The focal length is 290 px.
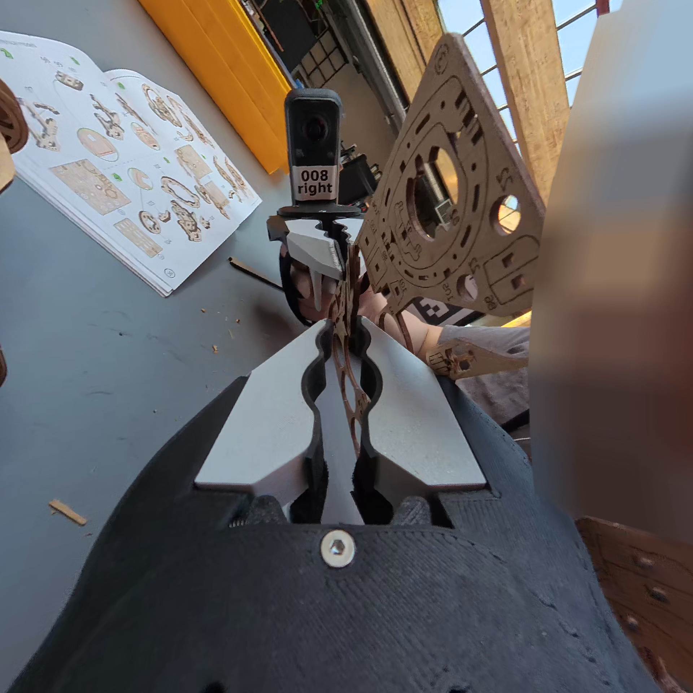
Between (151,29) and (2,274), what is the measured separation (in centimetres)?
49.3

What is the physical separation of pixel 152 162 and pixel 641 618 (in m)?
0.330

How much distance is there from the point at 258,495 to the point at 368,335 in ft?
0.232

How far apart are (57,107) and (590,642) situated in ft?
0.959

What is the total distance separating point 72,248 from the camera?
141 mm

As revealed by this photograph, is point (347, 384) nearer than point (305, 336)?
No

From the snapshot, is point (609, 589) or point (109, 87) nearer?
point (609, 589)

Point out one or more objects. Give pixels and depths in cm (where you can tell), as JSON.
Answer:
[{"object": "yellow bin", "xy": [225, 67], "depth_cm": 43.0}, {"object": "grey table", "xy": [112, 375], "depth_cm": 12.8}, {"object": "thin perforated wooden strip", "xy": [350, 390]}, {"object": "flat laser-cut wooden sheet", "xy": [453, 210], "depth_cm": 7.7}, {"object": "open instruction booklet", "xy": [123, 161], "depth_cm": 18.8}]

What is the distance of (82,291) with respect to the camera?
0.135m

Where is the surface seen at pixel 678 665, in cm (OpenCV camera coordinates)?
(9.2, 8.8, 8.0)

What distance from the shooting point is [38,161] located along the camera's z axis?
0.145 meters

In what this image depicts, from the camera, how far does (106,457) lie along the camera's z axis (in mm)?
111

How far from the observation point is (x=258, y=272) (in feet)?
0.954

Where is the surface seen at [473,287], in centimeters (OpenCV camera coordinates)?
(3.7, -1.7, 8.5)

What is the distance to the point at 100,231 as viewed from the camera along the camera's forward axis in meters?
0.157

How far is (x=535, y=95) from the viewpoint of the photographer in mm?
3501

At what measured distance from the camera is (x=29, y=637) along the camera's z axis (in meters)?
0.077

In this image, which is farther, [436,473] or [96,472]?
[96,472]
